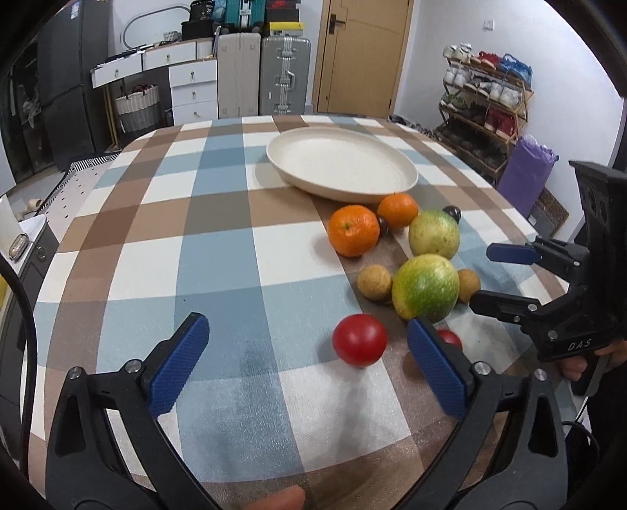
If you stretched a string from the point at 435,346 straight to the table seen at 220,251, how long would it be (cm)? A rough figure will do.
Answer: 18 cm
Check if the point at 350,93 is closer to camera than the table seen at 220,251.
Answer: no
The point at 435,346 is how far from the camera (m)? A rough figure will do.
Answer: 0.08 m
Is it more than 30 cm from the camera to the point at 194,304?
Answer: no
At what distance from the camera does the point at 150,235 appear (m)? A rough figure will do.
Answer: 0.21 m
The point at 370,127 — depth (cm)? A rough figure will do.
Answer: 52 cm
